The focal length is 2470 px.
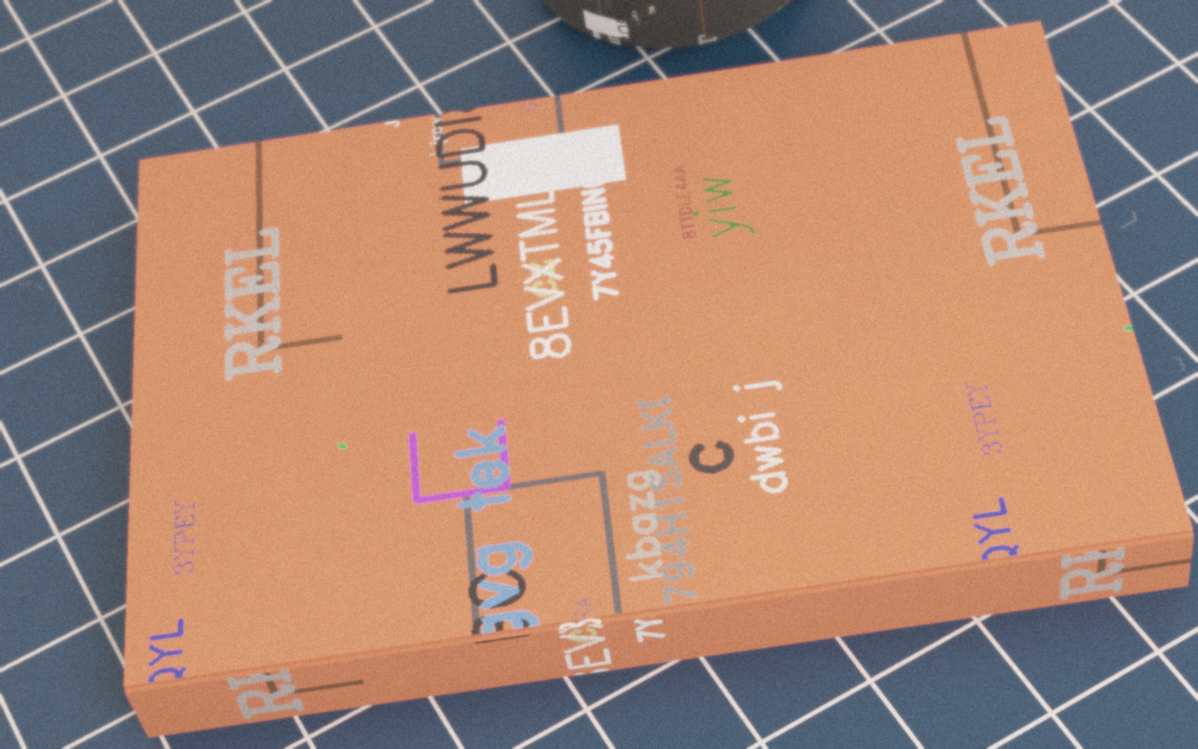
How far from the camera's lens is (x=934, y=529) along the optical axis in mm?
496

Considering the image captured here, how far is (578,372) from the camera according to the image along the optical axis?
53.2 cm

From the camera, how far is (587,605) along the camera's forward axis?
0.495 m

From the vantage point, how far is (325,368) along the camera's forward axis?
1.774 ft

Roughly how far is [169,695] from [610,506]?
0.097 metres

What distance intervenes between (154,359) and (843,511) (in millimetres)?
159

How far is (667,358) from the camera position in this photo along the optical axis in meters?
0.531

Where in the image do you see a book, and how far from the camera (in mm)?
[630,384], 528 mm

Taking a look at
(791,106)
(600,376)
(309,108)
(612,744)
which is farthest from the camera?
(309,108)

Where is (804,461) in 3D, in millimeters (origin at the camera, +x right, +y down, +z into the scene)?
(42, 18, 510)

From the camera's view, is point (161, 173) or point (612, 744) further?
point (161, 173)

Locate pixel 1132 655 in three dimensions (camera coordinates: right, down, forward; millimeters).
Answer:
(107, 56, 494)

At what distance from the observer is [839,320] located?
1.745ft

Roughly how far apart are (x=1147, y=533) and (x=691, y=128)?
149mm

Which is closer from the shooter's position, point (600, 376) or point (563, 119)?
point (600, 376)

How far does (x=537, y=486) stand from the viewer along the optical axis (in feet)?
1.687

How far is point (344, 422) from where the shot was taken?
531mm

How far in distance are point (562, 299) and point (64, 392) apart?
0.120 metres
